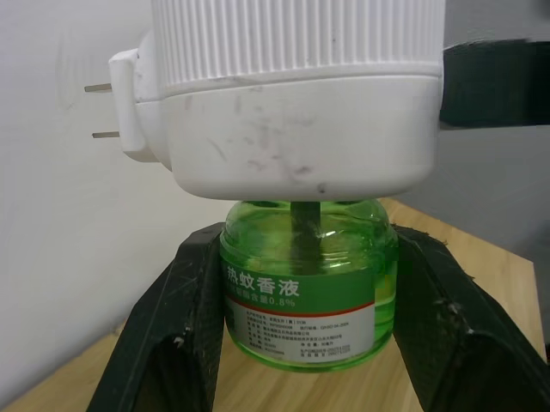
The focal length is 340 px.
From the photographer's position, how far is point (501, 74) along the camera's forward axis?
0.207ft

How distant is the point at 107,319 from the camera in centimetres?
25.4

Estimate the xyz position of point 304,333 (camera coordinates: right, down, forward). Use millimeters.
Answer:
(6, 26, 67)

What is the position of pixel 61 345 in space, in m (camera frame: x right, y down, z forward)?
(-0.143, 0.095, 0.226)

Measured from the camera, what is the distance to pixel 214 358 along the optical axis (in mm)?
69

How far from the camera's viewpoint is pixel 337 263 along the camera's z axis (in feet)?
0.217

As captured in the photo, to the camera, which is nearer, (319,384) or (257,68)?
(257,68)

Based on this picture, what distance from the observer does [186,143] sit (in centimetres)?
6.1

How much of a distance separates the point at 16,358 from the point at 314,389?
7.33 inches

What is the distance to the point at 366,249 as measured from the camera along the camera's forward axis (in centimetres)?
6.9

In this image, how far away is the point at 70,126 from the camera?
180 millimetres

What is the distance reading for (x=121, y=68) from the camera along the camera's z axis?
68 millimetres

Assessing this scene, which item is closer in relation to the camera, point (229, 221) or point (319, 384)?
point (229, 221)

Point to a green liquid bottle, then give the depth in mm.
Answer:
(309, 297), 66 mm

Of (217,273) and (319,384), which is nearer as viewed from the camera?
(217,273)

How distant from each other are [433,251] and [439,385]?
0.084ft

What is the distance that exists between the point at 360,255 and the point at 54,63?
6.87 inches
